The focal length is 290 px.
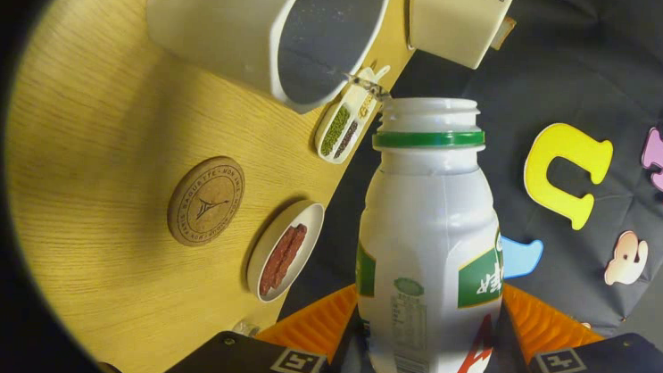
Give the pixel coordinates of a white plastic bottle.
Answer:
(427, 256)

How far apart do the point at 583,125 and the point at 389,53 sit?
0.735 meters

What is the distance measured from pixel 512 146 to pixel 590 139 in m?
0.319

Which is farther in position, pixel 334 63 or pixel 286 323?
pixel 334 63

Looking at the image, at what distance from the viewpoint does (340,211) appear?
83.0 centimetres

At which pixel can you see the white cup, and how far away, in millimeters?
[276, 20], 74 millimeters

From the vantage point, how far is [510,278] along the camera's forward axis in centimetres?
73.4

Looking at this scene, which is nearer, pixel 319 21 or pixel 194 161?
pixel 319 21

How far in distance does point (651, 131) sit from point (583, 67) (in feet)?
1.460

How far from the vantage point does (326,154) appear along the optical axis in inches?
19.28

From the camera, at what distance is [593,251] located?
0.669m

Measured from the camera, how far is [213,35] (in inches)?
3.60

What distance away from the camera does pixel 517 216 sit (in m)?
0.734

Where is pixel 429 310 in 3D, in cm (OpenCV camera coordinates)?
(3.0, 5.0, 8.9)

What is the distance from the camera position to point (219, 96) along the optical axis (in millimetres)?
220

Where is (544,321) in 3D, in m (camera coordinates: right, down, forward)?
(0.075, 0.064, 0.079)

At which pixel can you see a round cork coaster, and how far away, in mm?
(205, 200), 259 mm

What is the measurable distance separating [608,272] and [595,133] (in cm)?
60.3

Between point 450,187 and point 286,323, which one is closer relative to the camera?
point 450,187

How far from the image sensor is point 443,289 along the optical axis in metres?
0.086

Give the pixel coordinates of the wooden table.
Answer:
[114,104]
